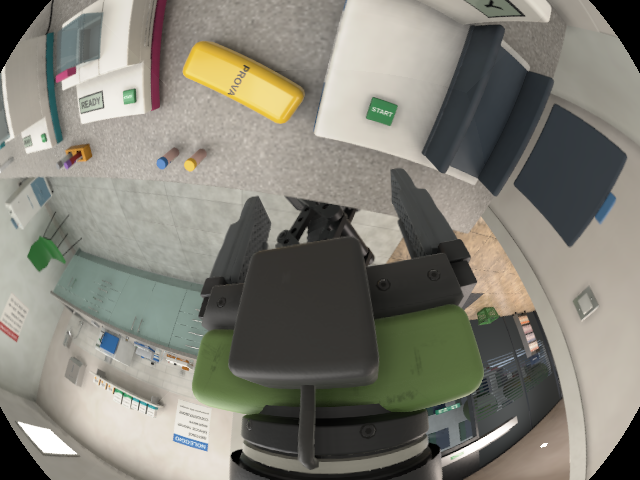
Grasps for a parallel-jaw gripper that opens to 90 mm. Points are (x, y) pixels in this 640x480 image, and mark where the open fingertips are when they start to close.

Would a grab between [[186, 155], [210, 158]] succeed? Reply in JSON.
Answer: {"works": true}

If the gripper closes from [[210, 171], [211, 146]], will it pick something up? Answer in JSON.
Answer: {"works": false, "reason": "slips"}

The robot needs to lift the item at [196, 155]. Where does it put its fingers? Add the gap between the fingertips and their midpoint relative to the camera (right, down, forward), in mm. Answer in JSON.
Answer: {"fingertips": [[190, 149], [205, 166]], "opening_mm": 42, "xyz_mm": [-209, -141, 313]}

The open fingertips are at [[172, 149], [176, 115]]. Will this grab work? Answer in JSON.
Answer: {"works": false, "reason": "finger_hits_object"}

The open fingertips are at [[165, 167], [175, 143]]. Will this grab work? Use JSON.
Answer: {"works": true}

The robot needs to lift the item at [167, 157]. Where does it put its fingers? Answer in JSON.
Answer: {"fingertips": [[164, 147], [176, 164]]}

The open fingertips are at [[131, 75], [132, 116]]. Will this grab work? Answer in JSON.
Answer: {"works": true}

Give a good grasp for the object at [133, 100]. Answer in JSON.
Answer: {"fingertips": [[120, 98], [141, 94]]}

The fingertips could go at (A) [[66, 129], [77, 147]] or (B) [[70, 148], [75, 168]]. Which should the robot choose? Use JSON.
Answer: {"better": "B", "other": "misses"}

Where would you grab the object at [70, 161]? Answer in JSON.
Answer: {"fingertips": [[61, 153], [79, 163]]}

